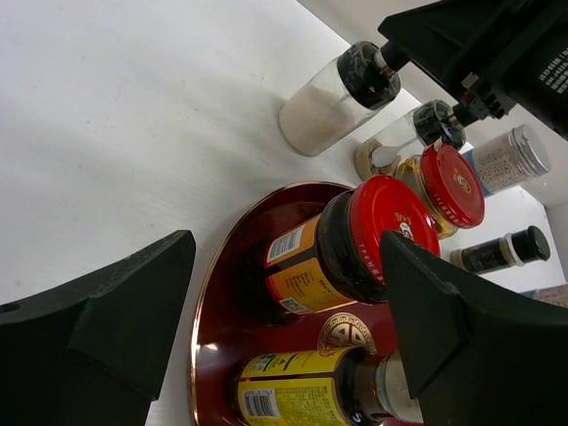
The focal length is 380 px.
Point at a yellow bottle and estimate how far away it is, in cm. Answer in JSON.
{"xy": [305, 387], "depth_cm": 19.6}
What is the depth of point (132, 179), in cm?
26.7
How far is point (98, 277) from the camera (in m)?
0.095
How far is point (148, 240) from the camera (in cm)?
25.8
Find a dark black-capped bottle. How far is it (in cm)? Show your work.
Position in the image: (500, 251)
Edge pixels: (496, 239), (503, 268)
Size in the image = sqrt((503 - 496)^2 + (268 - 239)^2) = 30 px
Real size: about 3.6 cm
Depth = focal length * real size / size in the image = 380 * 3.6 / 30 = 45.6 cm
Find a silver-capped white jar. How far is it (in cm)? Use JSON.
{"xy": [510, 161], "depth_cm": 39.9}
